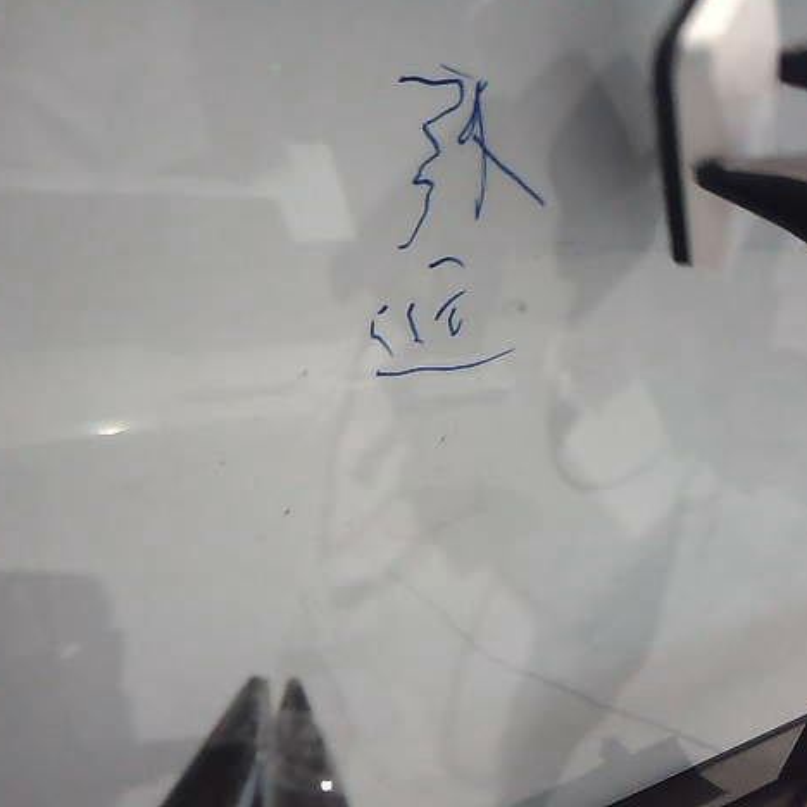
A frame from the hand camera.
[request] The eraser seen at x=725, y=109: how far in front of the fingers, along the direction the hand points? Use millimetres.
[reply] 263 millimetres.
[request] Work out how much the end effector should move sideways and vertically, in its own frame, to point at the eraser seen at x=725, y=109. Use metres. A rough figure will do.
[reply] Right 0.15 metres; up 0.03 metres.
